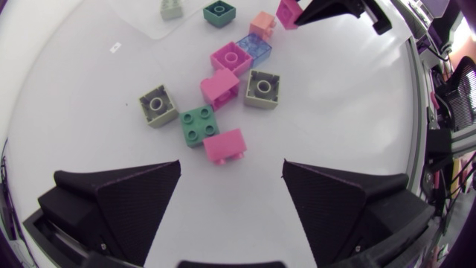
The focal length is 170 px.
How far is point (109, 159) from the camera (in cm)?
15.5
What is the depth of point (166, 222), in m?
0.14
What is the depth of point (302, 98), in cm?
17.8
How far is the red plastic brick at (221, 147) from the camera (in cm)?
13.6
